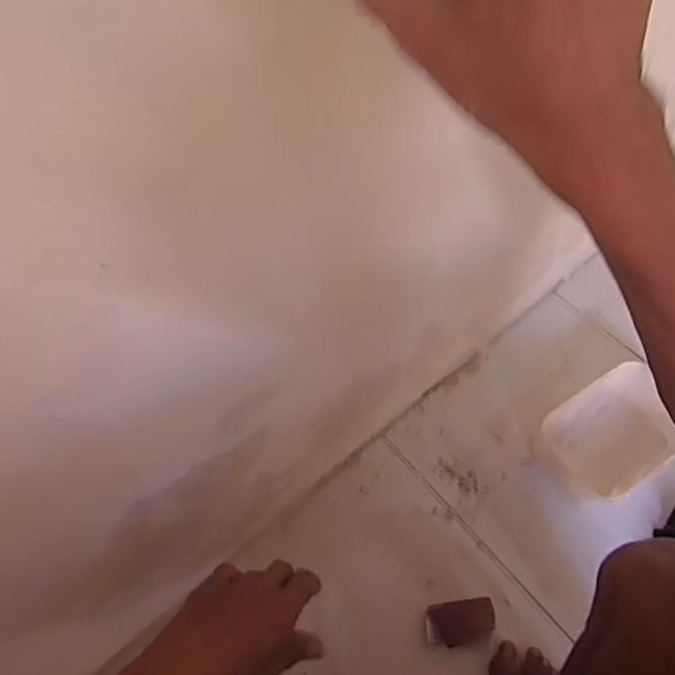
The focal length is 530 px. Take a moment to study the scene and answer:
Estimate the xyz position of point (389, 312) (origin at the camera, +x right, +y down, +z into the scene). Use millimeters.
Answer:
(52, -25, 531)

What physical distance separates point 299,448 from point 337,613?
25.6 centimetres

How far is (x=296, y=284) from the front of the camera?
1.299 feet

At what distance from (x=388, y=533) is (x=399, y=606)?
0.311ft

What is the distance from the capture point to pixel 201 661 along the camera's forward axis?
308 mm

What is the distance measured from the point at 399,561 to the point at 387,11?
70.7 cm

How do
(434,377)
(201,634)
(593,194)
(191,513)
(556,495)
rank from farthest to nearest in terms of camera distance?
(434,377) > (556,495) > (191,513) > (201,634) > (593,194)

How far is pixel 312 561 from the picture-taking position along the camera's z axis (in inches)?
29.49

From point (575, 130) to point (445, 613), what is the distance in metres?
0.678

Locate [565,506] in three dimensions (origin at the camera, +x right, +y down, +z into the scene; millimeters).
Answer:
(323, 240, 752)

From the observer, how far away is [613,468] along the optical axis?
0.775 metres

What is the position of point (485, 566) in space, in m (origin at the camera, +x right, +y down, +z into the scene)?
(0.205, 0.318, 0.737)

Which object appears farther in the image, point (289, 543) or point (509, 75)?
point (289, 543)

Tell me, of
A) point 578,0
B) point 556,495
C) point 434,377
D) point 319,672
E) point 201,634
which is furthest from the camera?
point 434,377

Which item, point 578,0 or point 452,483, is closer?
point 578,0

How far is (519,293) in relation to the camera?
2.786 ft

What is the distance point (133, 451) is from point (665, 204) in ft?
1.256

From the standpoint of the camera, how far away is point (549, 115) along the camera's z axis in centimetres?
19.0

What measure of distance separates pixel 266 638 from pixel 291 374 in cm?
22.0

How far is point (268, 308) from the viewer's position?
0.397 m

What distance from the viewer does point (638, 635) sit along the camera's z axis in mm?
373

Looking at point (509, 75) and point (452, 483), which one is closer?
point (509, 75)

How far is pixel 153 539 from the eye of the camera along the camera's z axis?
53.3 cm
